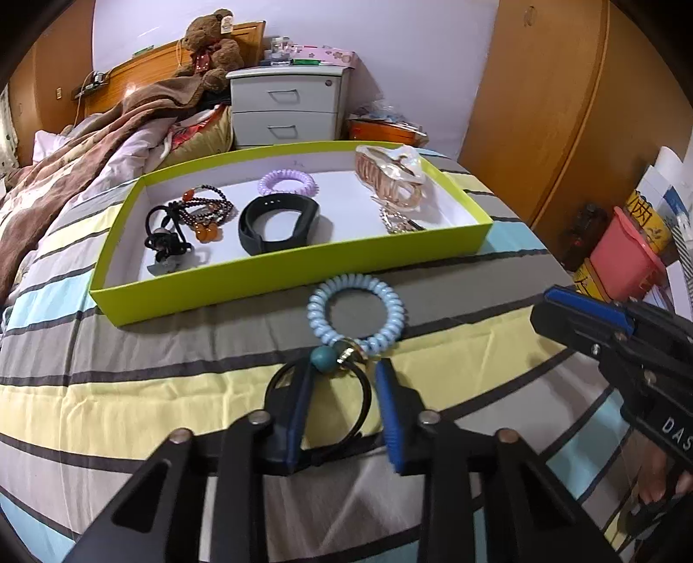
The photo places point (401, 498) at a depth of 0.093 meters.
The photo places point (475, 150) at a depth of 0.970 meters.
The photo places point (537, 385) at a depth of 0.131 meters.
The photo places point (350, 426) at a depth of 0.113 meters.
The photo places point (373, 458) at a depth of 0.105 meters.
The photo places point (153, 299) at a depth of 0.120 meters.
In this image, the depth of point (399, 206) is roughly 0.210 meters.
